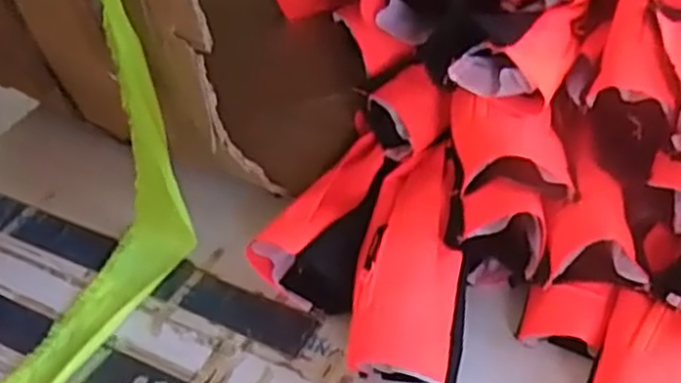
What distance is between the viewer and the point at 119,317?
0.639m

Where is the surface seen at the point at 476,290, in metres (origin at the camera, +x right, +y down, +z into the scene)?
(0.114, 0.083, 0.598)

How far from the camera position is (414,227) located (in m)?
0.569

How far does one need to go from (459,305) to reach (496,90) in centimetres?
16.0

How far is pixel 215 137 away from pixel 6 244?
0.931 feet

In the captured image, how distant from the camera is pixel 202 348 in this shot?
1.986ft

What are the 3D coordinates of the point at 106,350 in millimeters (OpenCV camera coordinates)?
(-191, 132, 617)

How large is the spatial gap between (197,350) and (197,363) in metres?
0.014

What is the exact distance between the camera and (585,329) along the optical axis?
52.2 cm

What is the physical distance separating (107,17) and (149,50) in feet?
0.111

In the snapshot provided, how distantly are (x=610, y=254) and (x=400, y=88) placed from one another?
0.745 ft

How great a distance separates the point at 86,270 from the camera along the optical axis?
2.273 feet

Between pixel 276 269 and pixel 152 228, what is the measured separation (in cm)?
14.3

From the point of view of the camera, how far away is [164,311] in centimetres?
64.1

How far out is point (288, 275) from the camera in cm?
60.1

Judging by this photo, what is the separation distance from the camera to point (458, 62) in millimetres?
548

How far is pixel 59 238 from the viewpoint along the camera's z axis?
2.380 feet

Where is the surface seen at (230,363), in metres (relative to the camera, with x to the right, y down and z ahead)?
(-0.087, 0.140, 0.590)
